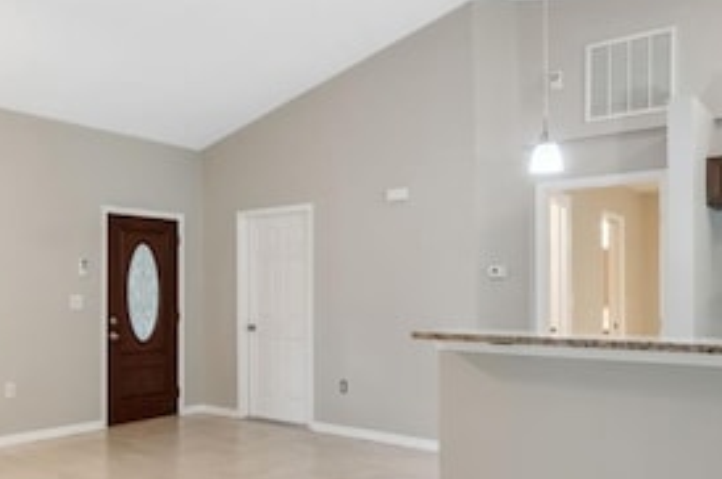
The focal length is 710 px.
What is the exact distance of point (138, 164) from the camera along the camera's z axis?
21.9ft

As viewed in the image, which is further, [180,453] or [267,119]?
[267,119]

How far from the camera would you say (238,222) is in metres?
7.04

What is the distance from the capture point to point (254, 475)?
4778mm

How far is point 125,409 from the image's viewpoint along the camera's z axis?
6.42 m

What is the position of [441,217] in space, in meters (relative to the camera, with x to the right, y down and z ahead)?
(0.56, -0.16, 5.84)

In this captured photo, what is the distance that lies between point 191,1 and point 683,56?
3271 mm

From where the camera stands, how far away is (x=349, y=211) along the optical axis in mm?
6342

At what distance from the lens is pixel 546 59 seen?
18.6 feet

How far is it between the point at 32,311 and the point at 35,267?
390mm

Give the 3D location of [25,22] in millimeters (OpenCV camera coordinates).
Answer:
(-2246, -1443, 4430)

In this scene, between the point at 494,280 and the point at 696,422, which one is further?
the point at 494,280

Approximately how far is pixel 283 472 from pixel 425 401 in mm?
1422

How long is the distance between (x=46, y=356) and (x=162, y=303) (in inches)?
57.1

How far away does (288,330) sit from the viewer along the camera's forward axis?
22.0ft

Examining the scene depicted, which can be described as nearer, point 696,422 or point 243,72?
point 696,422

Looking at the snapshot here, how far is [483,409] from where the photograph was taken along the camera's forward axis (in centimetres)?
330

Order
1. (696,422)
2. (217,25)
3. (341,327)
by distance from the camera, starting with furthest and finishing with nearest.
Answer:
(341,327) > (217,25) > (696,422)

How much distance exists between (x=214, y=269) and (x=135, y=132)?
161 centimetres

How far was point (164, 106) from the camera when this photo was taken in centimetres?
623

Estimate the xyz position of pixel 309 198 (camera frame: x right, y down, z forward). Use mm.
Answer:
(-538, -365, 6584)

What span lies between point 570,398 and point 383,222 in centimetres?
321

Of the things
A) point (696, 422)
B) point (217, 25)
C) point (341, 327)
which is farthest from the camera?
point (341, 327)
